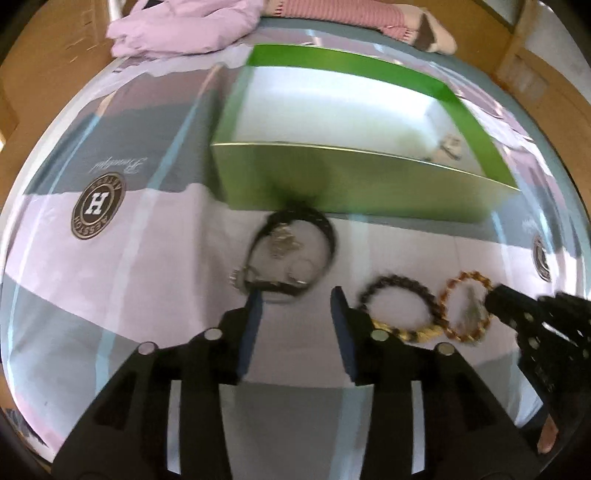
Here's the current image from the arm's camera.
The nearer to the camera, of the spot at <258, 129> and the spot at <319, 360>, is the spot at <319, 360>.
The spot at <264, 46> lies at roughly 21 cm from the camera.
The distance between the camera and the spot at <424, 195> comes out to 16 cm.
The range from the camera to the spot at <293, 110> is 25 cm.
Relative to the camera, the spot at <154, 261> sits at a depth of 16 cm.
The estimated depth of the spot at <231, 355> from the camera is 7 cm.
Going straight from the spot at <293, 110> to the spot at <154, 261> covers 23 cm.
